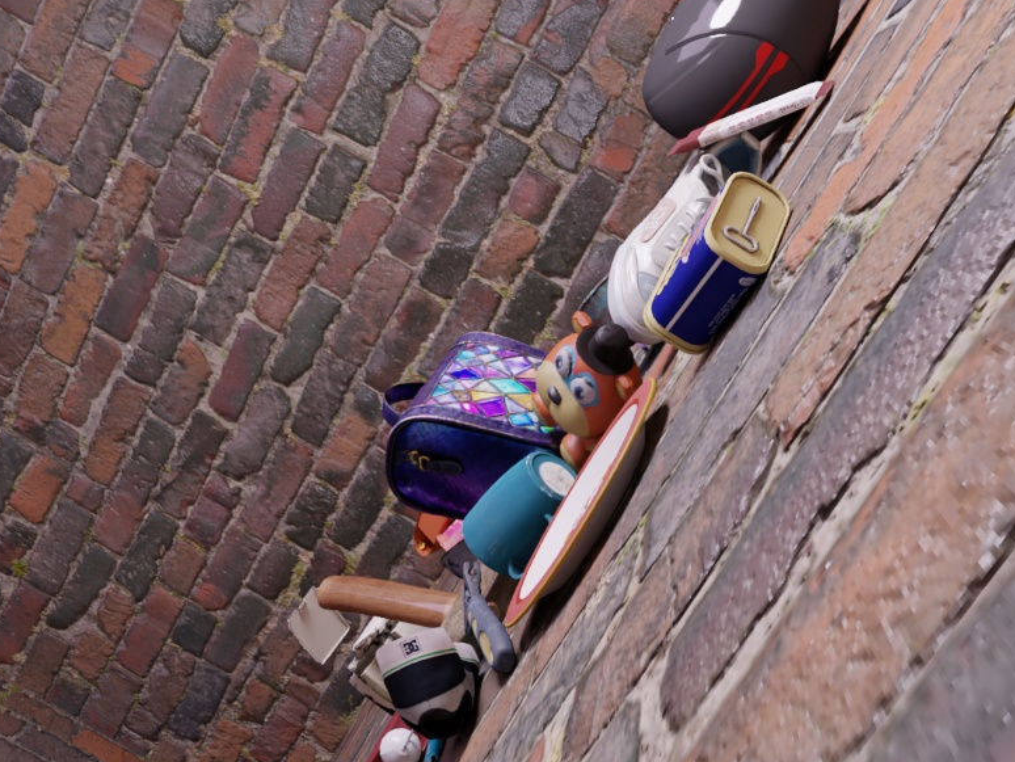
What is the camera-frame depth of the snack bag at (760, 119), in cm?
112.8
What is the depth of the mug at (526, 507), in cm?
112.9
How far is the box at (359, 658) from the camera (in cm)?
147.0
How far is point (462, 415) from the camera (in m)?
1.254
